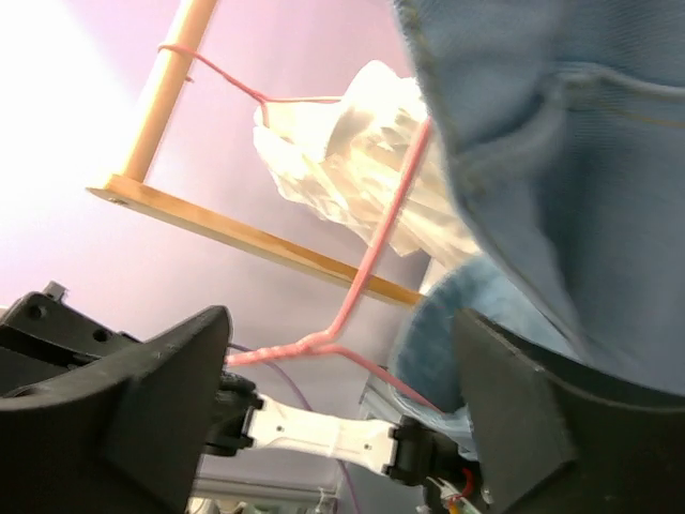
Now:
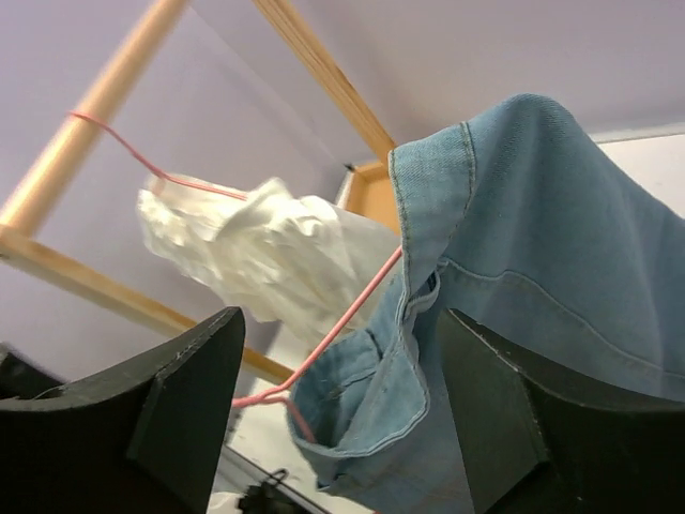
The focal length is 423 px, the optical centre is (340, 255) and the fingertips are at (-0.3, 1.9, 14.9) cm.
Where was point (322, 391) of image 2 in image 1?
[449, 331]
